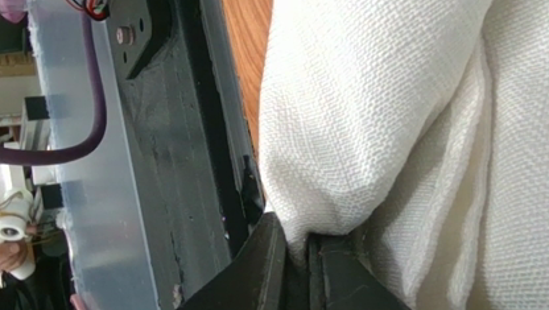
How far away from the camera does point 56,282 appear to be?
3.396 ft

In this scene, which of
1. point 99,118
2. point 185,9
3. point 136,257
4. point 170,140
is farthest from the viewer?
point 136,257

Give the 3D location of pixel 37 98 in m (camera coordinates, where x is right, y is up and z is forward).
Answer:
(-0.302, 0.073, 0.740)

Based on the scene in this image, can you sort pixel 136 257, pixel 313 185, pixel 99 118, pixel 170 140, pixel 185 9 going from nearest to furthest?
pixel 313 185 → pixel 185 9 → pixel 170 140 → pixel 99 118 → pixel 136 257

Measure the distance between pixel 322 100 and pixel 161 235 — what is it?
0.213m

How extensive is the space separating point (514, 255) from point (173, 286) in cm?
22.7

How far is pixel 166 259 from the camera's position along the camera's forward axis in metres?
0.305

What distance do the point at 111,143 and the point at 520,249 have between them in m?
0.343

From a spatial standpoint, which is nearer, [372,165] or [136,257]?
[372,165]

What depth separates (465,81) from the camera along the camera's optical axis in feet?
0.340

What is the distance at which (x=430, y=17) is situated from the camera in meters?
0.095

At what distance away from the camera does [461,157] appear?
10.5 centimetres

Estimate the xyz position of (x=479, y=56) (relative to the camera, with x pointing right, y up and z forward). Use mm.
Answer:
(37, 18, 101)

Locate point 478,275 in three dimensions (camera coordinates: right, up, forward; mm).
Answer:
(41, -24, 111)

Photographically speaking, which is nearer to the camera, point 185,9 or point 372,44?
point 372,44

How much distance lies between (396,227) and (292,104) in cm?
3.5

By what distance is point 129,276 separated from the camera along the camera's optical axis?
1.339ft

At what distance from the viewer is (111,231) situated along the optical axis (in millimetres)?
451

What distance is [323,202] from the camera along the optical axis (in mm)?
120

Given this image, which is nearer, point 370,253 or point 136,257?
point 370,253

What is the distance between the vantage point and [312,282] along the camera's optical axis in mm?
94

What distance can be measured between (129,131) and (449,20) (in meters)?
0.271

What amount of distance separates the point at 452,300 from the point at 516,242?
0.070ft
